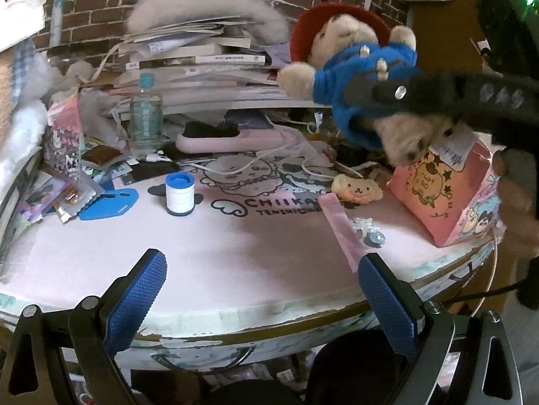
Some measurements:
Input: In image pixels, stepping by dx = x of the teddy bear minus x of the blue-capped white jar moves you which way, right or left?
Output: right
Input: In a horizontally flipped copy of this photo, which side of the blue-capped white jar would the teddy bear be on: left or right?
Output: left
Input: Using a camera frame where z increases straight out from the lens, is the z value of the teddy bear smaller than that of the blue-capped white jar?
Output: yes
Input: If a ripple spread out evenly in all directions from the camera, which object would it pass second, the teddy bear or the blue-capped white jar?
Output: the blue-capped white jar
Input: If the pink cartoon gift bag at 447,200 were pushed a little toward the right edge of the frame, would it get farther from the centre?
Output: yes
